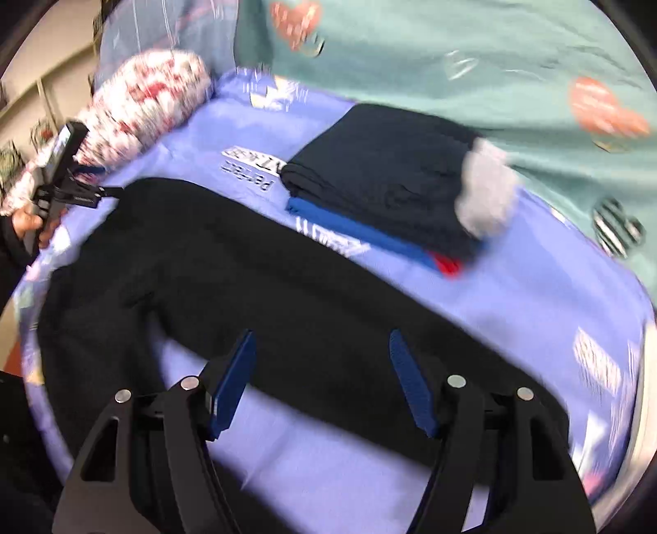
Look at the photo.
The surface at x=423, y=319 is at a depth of 22.9 cm.
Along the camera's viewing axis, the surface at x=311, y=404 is 19.9 cm out.
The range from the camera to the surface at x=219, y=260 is 24.5 cm.
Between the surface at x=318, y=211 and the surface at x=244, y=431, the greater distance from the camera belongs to the surface at x=318, y=211.
